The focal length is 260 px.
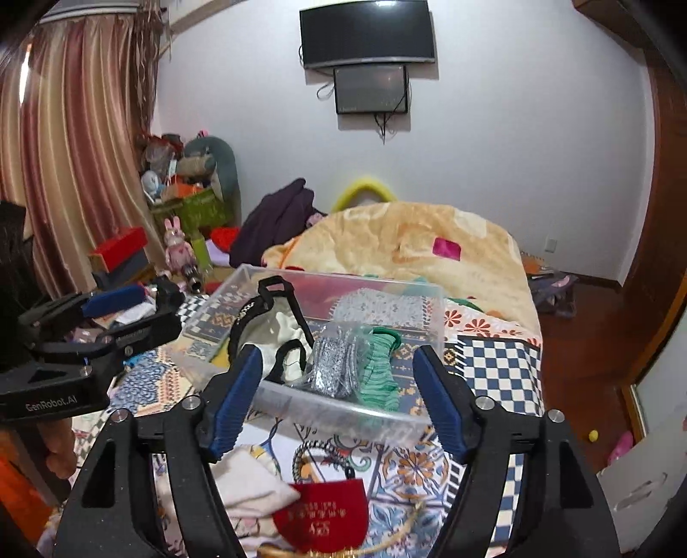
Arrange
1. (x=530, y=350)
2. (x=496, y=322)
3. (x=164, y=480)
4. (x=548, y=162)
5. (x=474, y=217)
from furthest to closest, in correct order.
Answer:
(x=548, y=162), (x=474, y=217), (x=496, y=322), (x=530, y=350), (x=164, y=480)

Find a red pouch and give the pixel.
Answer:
(325, 515)

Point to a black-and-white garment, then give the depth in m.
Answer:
[274,326], 0.294 m

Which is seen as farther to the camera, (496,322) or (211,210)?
(211,210)

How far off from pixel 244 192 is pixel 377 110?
1075 millimetres

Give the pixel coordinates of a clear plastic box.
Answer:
[343,413]

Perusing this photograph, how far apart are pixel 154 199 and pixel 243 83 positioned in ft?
3.197

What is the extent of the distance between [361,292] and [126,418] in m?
0.270

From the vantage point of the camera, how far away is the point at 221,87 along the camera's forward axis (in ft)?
4.329

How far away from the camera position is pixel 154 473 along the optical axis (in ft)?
0.569

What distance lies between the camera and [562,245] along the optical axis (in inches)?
50.83

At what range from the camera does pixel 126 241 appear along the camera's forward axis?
2.908ft

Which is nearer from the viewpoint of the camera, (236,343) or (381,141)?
(236,343)

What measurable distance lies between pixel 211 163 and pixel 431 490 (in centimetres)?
187.4

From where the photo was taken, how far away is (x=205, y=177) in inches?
60.95

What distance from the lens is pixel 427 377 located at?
0.317ft

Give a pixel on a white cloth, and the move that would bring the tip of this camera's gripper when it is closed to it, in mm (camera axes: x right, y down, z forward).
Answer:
(253, 489), offset (-63, 117, 18)

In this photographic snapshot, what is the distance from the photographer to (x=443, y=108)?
1.124m

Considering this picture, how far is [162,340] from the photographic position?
0.406 ft

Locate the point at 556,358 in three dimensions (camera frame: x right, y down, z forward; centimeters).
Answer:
(107.7, 36.0, 92.2)

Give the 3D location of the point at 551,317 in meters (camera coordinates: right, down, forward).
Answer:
(1.227, 0.188, 1.133)
